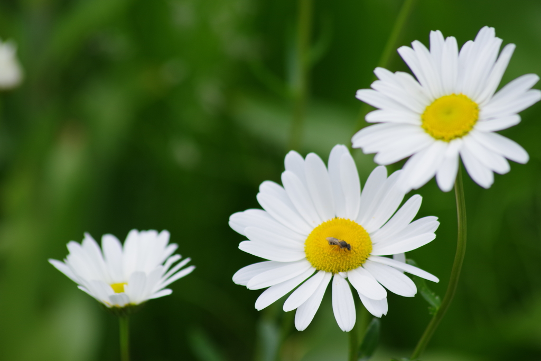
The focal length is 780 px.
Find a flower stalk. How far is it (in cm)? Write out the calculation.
Pixel: (453, 272)
Edges: (419, 357), (460, 166)
Apparent size = √((460 - 419)² + (357 - 166)²) = 195 px
Real size ≈ 4.4 cm
Depth = focal length · real size / apparent size = 780 · 4.4 / 195 = 17.6 cm
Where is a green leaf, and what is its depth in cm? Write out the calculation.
Pixel: (426, 291)
Edges: (408, 259), (437, 311)
Apparent size = √((437 - 408)² + (311 - 259)²) = 60 px
Real size ≈ 1.4 cm
Depth = focal length · real size / apparent size = 780 · 1.4 / 60 = 18.2 cm
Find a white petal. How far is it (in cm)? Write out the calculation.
Pixel: (261, 223)
Edges: (230, 216), (306, 237)
Apparent size = √((306 - 230)² + (237 - 216)²) = 79 px
Real size ≈ 1.9 cm
Depth = focal length · real size / apparent size = 780 · 1.9 / 79 = 18.8 cm
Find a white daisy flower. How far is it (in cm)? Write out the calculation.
Pixel: (332, 238)
Edges: (239, 246), (435, 229)
Apparent size = √((435 - 239)² + (246 - 229)²) = 197 px
Real size ≈ 4.6 cm
Depth = focal length · real size / apparent size = 780 · 4.6 / 197 = 18.2 cm
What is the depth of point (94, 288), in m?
0.19
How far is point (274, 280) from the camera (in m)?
0.18
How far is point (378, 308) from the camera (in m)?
0.17
